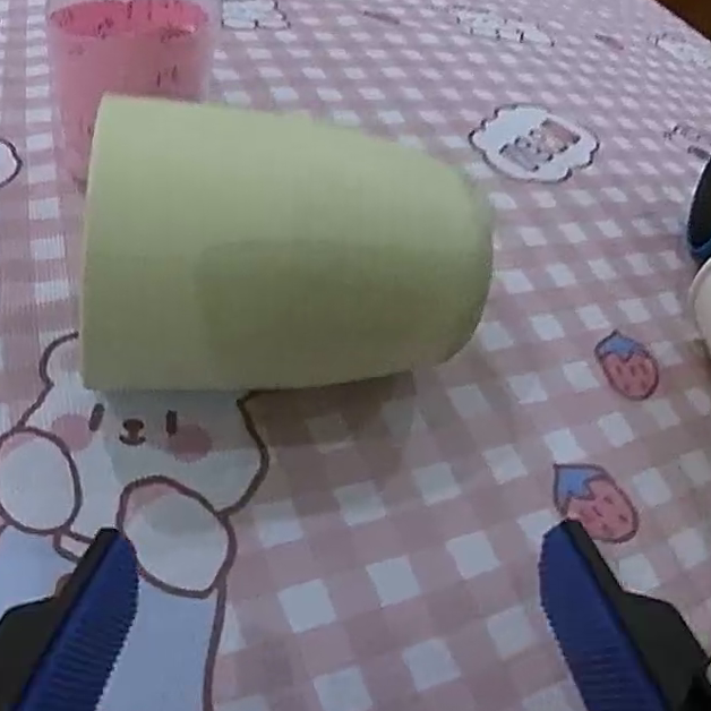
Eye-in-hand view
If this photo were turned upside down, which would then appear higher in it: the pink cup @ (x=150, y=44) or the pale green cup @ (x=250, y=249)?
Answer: The pale green cup
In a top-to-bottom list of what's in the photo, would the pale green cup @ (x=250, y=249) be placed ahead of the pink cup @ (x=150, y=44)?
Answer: No
